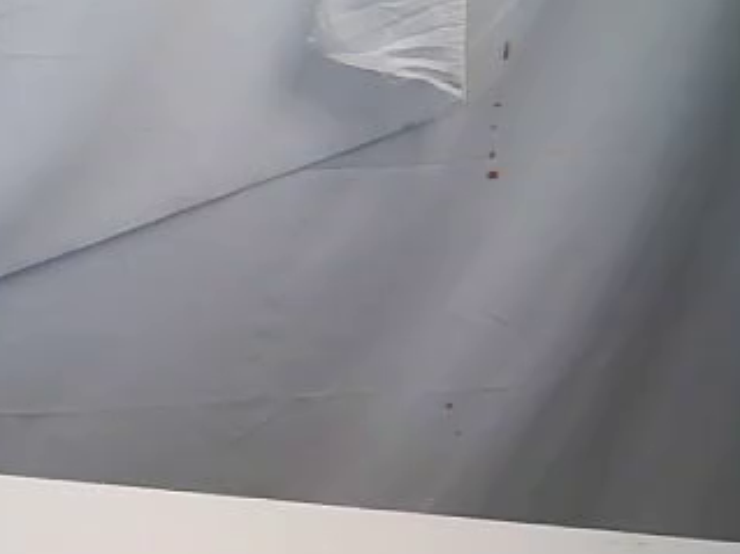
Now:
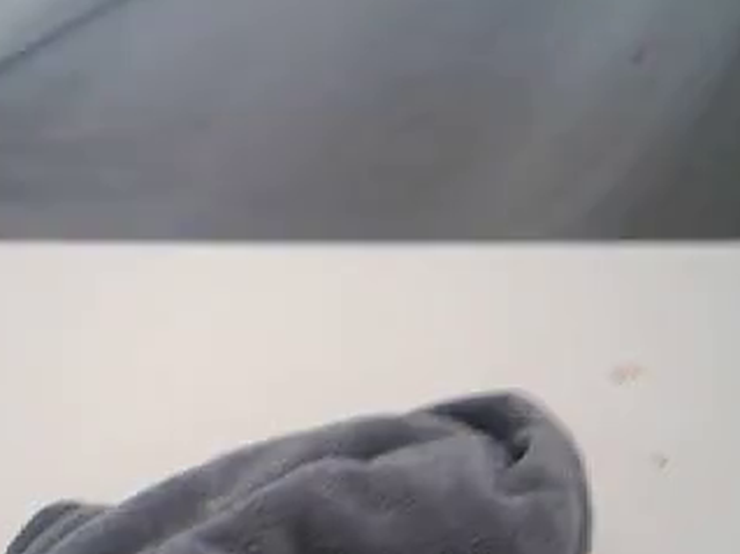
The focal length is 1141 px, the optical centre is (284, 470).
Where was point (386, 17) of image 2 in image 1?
[218, 345]
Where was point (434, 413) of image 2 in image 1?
out of view
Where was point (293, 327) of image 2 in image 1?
[91, 548]
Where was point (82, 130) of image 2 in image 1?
out of view
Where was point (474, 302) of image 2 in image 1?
[279, 543]
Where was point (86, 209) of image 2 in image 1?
out of view
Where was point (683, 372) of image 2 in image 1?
out of view
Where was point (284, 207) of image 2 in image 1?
hidden
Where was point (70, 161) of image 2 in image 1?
out of view
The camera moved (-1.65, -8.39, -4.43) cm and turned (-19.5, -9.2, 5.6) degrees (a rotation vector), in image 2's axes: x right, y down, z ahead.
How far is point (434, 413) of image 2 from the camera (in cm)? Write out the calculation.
Same point in image 1: out of view, so can't triangulate
Depth by eye ≈ 51.9 cm
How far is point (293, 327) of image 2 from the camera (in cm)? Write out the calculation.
Same point in image 1: (91, 548)
Lens distortion: small
With the camera's turn undone = (91, 548) rotated by (19.5, 9.2, -5.6) degrees = (263, 163)
Disparity in y = 163 − 327 = -164 px
Pixels from centre = 163 − 470 = -307 px
Depth = (focal length × move down − pixels from centre × move ahead) / disparity = (1141 × (-8.39) − (-307) × (-4.43)) / (-164) = (-9572.99 − 1360.01) / (-164) = -10933 / (-164) = 66.7 cm
